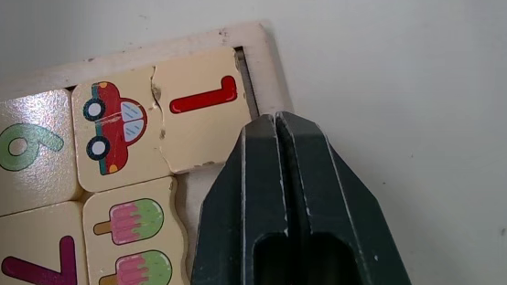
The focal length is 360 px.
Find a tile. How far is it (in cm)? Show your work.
Location: (29, 130)
Endpoints: (21, 98), (34, 207)
Size in pixels = sqrt((34 - 21)^2 + (207 - 98)^2) = 110 px
True size: about 3.5 cm
Depth = focal length * true size / size in pixels = 360 * 3.5 / 110 = 11.5 cm
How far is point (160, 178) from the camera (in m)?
0.106
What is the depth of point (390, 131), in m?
0.111
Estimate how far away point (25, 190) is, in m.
0.107
